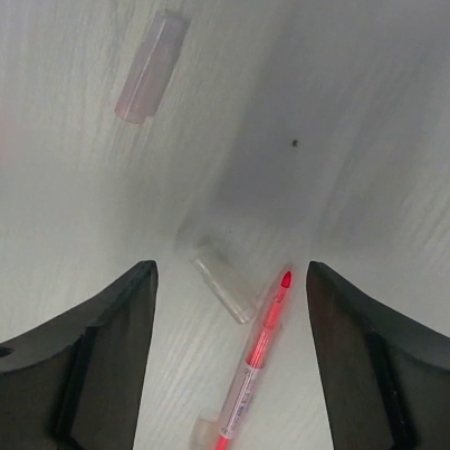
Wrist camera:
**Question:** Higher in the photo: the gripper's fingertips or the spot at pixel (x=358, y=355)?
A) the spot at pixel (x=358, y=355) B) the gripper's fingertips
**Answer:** B

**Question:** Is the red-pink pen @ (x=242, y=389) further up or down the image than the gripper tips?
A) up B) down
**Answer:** B

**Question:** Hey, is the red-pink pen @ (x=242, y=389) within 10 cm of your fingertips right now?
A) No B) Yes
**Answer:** B

